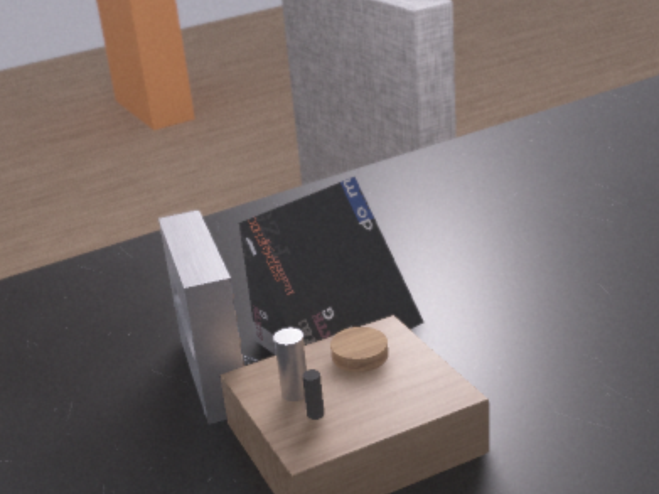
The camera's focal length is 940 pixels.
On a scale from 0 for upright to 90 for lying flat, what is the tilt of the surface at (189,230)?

90°

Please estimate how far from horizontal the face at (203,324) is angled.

90°

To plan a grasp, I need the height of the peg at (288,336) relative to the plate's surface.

35 millimeters

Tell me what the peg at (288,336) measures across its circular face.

14 millimeters

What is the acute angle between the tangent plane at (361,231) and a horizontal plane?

55°

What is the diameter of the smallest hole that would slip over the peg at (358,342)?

31 millimeters

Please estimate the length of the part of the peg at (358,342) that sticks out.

8 millimeters

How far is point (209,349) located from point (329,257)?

110 millimeters

